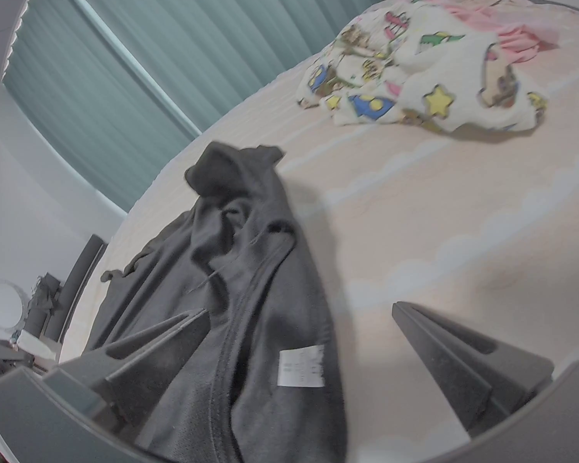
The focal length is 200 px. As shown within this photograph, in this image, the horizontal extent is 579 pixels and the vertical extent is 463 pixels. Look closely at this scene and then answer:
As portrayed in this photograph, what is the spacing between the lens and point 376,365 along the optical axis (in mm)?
76

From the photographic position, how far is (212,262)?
176 mm

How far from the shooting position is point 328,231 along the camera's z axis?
0.135 meters

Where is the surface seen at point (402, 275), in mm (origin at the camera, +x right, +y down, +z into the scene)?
(56, 23, 92)

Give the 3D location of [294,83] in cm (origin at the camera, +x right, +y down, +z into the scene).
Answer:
(1.3, -45.1, 51.5)

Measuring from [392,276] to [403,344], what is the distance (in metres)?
0.033

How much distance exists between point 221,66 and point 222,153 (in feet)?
4.881

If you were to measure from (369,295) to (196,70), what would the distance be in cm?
167.9

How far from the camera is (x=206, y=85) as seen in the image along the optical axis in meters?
1.170

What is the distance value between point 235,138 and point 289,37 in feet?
3.774

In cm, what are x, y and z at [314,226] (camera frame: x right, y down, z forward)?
(1.8, -0.3, 14.4)

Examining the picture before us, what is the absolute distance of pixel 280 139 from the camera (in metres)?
0.278

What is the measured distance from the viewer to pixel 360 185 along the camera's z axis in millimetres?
140

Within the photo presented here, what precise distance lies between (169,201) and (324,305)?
1.677ft

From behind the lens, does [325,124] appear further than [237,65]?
No

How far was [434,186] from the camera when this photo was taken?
4.10 inches

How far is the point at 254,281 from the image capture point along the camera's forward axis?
0.135 metres

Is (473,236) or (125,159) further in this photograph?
(125,159)

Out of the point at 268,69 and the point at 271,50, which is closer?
the point at 271,50

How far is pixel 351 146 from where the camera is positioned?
0.173 meters

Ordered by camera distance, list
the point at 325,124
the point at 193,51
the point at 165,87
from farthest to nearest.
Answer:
the point at 165,87, the point at 193,51, the point at 325,124

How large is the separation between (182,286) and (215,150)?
0.433 feet

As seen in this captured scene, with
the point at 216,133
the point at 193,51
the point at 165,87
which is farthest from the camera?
the point at 165,87
